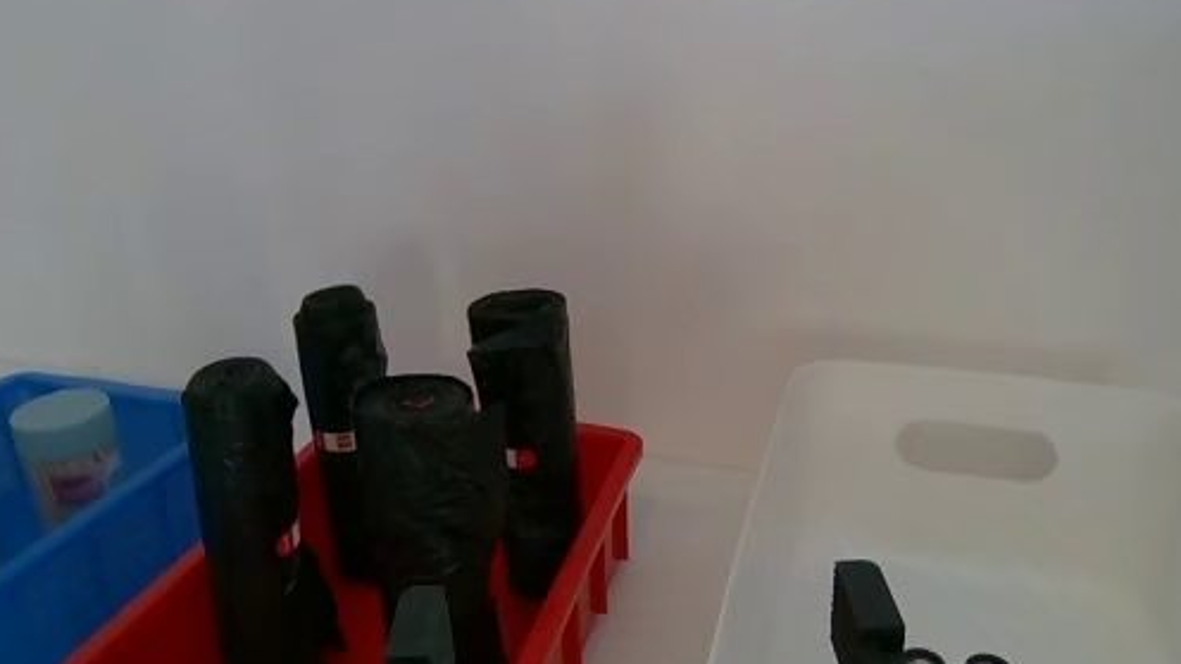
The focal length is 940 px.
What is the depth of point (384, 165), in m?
0.608
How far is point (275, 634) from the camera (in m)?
0.397
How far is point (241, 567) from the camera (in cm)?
38.1
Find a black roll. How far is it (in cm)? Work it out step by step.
Position in the image: (277, 612)
Edges: (202, 539), (296, 524)
Size in the image = √((296 − 202)² + (539 − 524)²) = 95 px
Real size ≈ 3.7 cm
Depth = focal length × real size ÷ size in the image = 940 × 3.7 ÷ 95 = 36.6 cm
